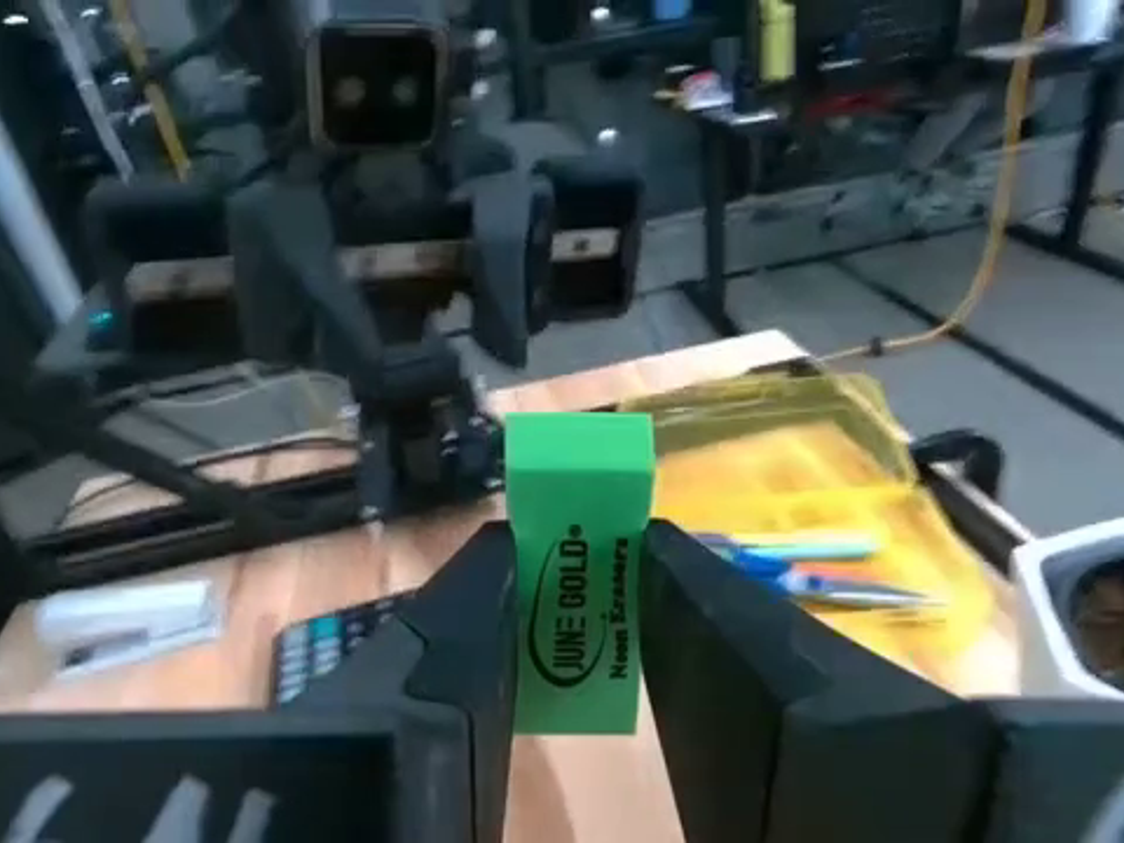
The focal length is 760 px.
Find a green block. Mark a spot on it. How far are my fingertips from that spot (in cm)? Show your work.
Where the fingertips would meet: at (585, 550), depth ~ 10.9 cm
Green block: at (579, 574), depth ~ 10.1 cm
Forward = object depth - fingertip depth = 10.1 - 10.9 = -0.8 cm
Right of the fingertips ~ -0.1 cm
Down from the fingertips ~ 0.2 cm
Straight-line distance = sqrt(forward**2 + right**2 + down**2) = sqrt((-0.8)**2 + (-0.1)**2 + 0.2**2) = 0.8 cm
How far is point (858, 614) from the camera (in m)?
0.49
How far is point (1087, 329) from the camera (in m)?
2.40
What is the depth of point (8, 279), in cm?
286.4
